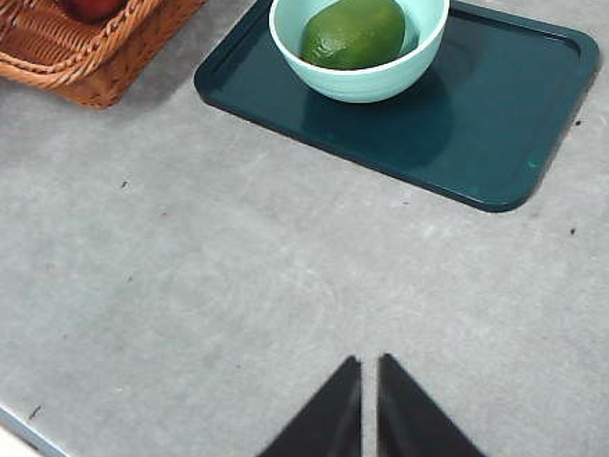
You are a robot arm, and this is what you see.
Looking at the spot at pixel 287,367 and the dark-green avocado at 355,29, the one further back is the dark-green avocado at 355,29.
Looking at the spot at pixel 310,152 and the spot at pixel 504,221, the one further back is the spot at pixel 310,152.
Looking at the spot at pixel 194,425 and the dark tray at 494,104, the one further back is the dark tray at 494,104.
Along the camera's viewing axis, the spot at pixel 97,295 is 41 centimeters out.
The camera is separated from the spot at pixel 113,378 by 37 centimeters.
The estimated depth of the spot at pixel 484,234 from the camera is 37 centimeters.
